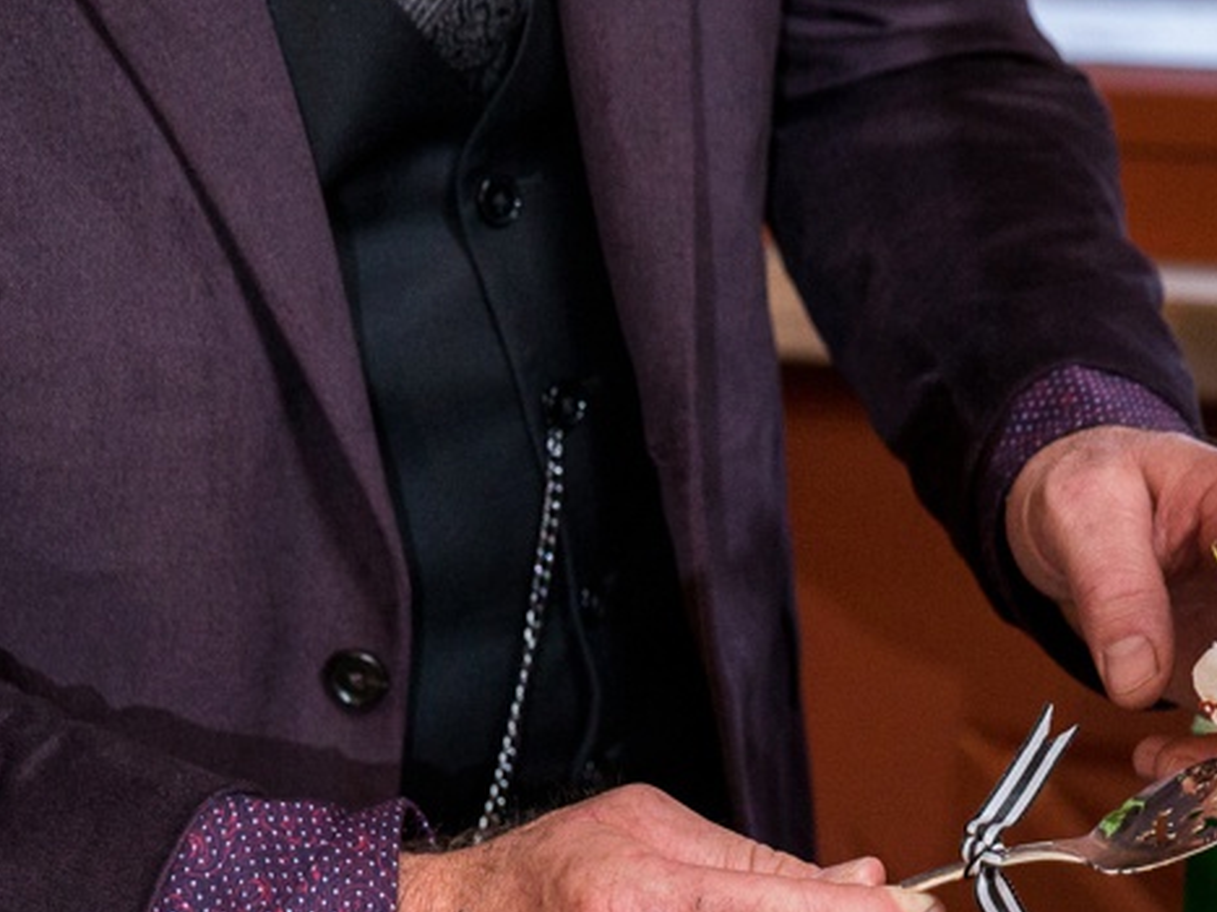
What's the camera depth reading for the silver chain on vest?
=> Around 4 feet.
